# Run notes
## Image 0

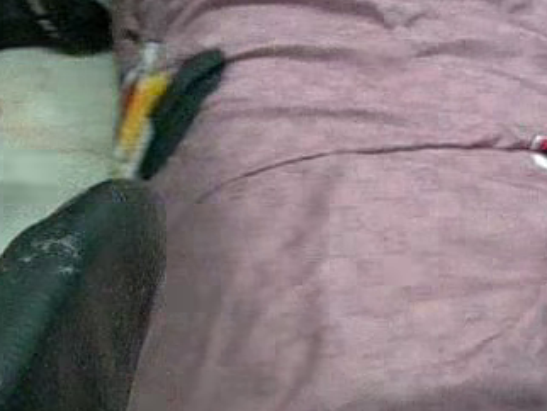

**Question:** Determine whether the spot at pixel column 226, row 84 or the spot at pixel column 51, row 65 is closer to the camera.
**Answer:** spot at pixel column 226, row 84

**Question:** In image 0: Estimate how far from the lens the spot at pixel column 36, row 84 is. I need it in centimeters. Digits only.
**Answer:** 105.6

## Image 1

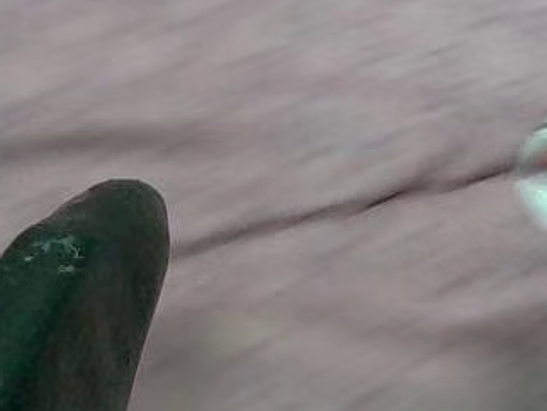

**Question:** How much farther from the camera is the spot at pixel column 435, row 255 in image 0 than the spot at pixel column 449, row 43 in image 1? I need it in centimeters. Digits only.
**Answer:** 15.9

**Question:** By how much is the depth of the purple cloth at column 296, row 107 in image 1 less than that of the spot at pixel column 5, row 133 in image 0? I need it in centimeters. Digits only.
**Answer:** 81.7

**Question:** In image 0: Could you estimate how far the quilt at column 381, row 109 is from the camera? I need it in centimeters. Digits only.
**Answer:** 42.1

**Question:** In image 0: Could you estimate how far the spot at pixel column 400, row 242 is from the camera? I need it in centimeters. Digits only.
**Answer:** 33.6

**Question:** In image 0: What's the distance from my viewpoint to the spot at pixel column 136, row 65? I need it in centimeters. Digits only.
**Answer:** 61.4

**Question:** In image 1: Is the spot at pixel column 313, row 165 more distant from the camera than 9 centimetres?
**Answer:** Yes.

